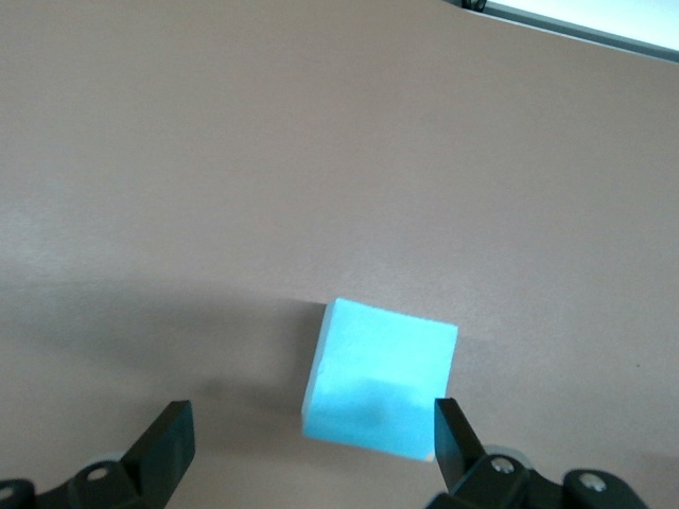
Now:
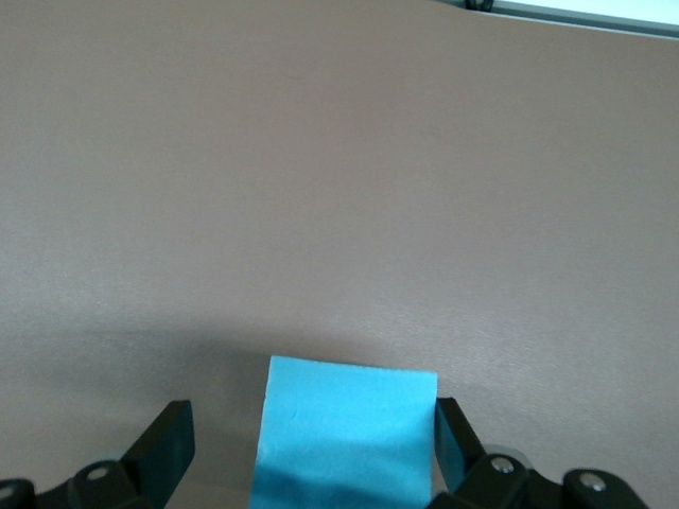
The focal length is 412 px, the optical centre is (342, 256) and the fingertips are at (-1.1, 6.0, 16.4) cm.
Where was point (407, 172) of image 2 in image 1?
[408, 153]
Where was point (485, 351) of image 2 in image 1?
[466, 302]
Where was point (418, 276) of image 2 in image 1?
[415, 241]
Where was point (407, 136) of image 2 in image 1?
[409, 121]
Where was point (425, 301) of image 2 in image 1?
[420, 262]
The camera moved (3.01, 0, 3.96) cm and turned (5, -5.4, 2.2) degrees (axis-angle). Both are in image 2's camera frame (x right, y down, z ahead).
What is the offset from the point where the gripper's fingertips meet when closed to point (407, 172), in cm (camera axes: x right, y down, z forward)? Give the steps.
In image 1: (408, 153)
Lens distortion: small
With the camera's turn undone = (408, 153) rotated by (-5, 5.4, -2.2) degrees = (444, 186)
Shift in x = 444 - 407 = 37 px
Pixels from centre = 444 - 342 = 102 px
Depth = (focal length * move right - pixels from centre * move ahead) / shift = (412 * 3.01 - 102 * 3.96) / 37 = (1240.12 - 403.92) / 37 = 836.2 / 37 = 22.6 cm
Right of the camera = (x - centre x) * depth / focal length = (407 - 342) * 22.6 / 412 = 3.6 cm
Down from the camera = (y - centre y) * depth / focal length = (172 - 256) * 22.6 / 412 = -4.6 cm
From the fingertips = (right, down, depth) - fingertips = (3.6, -4.6, 22.6) - (-1.1, 6.0, 16.4) = (4.7, -10.6, 6.2) cm
Would closing now pinch that exact spot? no
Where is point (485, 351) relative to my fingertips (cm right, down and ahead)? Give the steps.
In image 1: (466, 302)
Lens distortion: small
With the camera's turn undone = (466, 302) rotated by (-5, 5.4, -2.2) degrees = (514, 335)
Shift in x = 514 - 485 = 29 px
Pixels from centre = 514 - 342 = 172 px
Depth = (focal length * move right - pixels from centre * move ahead) / shift = (412 * 3.01 - 172 * 3.96) / 29 = (1240.12 - 681.12) / 29 = 559 / 29 = 19.3 cm
Right of the camera = (x - centre x) * depth / focal length = (485 - 342) * 19.3 / 412 = 6.7 cm
Down from the camera = (y - centre y) * depth / focal length = (351 - 256) * 19.3 / 412 = 4.5 cm
From the fingertips = (right, down, depth) - fingertips = (6.7, 4.5, 19.3) - (-1.1, 6.0, 16.4) = (7.8, -1.5, 2.9) cm
Would closing now pinch that exact spot? no
